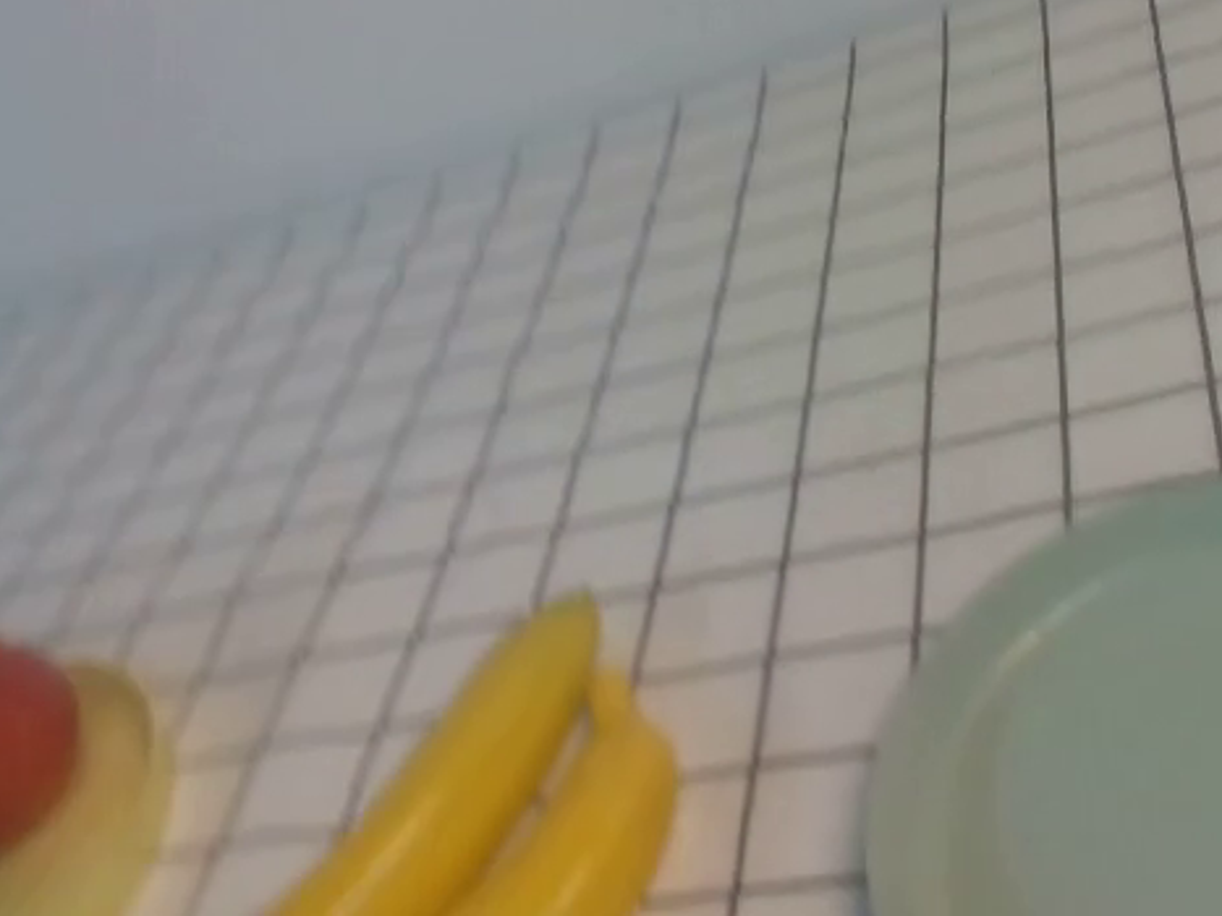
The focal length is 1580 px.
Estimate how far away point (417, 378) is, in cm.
75.7
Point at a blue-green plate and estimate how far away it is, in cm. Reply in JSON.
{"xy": [1082, 760], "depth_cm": 43.6}
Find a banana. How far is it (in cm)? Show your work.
Pixel: (433, 830)
Edge pixels: (422, 747), (513, 823)
Size in pixels = sqrt((513 - 422)**2 + (823 - 747)**2) = 119 px
Actual size ~ 3.7 cm
Depth = focal length * actual size / size in pixels = 1580 * 3.7 / 119 = 49.1 cm
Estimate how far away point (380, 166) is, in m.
0.859
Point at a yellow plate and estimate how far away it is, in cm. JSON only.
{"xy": [87, 857], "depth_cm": 54.4}
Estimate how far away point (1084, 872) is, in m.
0.410
